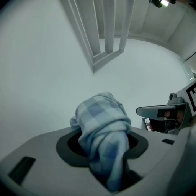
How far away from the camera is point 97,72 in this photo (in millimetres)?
783

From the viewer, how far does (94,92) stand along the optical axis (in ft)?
2.434

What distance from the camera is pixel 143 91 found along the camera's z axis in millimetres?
634

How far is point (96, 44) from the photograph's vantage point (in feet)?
2.243

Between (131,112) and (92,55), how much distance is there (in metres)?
1.004

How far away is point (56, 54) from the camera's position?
0.154 m

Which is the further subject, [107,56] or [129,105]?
[107,56]

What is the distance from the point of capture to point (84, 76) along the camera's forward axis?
44.8 cm

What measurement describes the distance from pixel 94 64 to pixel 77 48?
0.533 metres

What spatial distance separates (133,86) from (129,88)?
64mm

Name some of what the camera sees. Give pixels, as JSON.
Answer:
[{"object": "bunched blue-and-white checked cloth", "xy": [103, 126]}]

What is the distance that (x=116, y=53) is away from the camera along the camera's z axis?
78.9cm

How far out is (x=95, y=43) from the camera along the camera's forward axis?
0.656 m

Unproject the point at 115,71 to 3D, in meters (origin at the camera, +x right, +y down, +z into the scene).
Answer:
(0.242, -0.376, 0.743)

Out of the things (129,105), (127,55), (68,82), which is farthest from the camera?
(127,55)

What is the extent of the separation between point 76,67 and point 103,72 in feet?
1.770

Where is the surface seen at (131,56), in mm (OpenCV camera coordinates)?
(537, -685, 738)

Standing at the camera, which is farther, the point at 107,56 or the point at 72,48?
the point at 107,56
